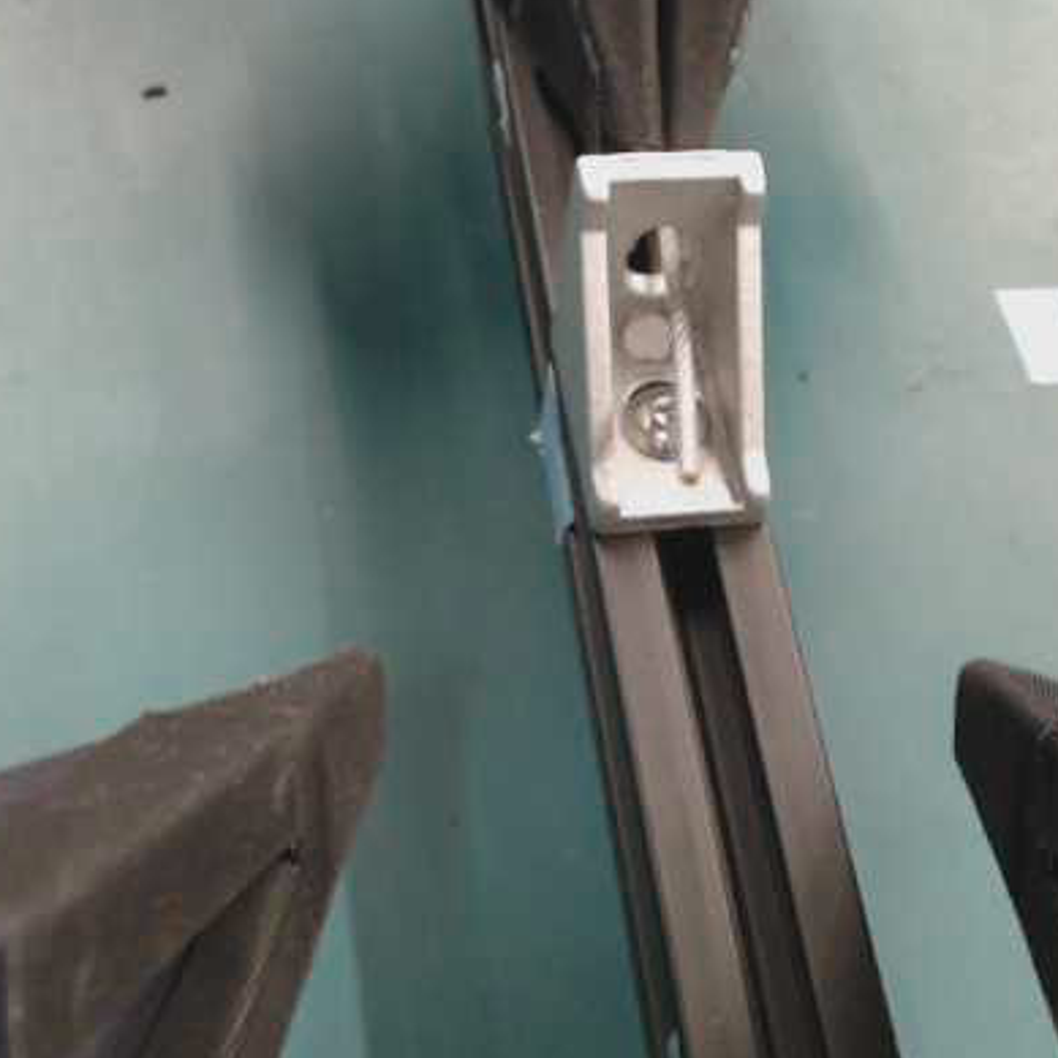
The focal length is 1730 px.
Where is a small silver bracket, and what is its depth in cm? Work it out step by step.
Position in the image: (656, 319)
Opposite edges: (656, 153), (662, 525)
Span in pixels = sqrt((662 - 656)**2 + (525 - 153)**2) = 372 px
True span ~ 3.7 cm
Depth = focal length * true span / span in pixels = 1730 * 3.7 / 372 = 17.2 cm
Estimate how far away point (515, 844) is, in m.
0.20
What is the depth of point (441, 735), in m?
0.20
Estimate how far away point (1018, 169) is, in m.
0.27
